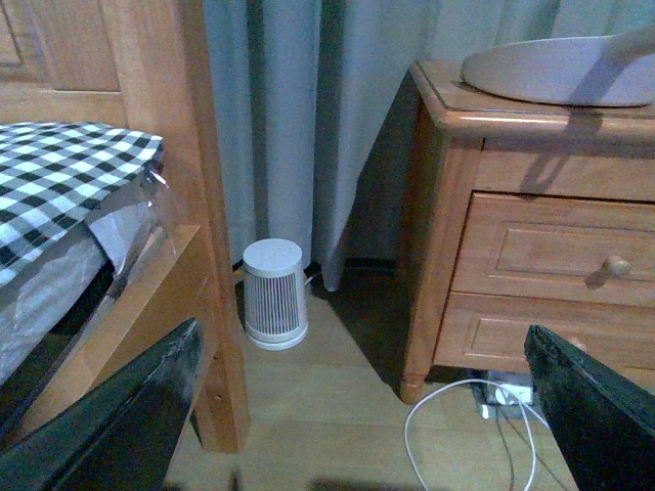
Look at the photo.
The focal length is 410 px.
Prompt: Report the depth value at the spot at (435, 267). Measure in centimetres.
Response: 51.4 centimeters

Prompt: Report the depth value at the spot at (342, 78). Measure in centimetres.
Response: 70.0 centimeters

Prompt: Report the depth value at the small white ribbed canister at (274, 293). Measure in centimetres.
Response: 76.7 centimeters

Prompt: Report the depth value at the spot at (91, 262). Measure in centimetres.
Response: 27.2 centimeters

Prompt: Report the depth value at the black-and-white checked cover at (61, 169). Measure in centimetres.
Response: 25.9 centimeters

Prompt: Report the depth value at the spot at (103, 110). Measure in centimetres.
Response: 34.7 centimeters

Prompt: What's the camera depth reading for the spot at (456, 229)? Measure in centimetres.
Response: 48.4 centimeters

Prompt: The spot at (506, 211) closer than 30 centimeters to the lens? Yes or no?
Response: No

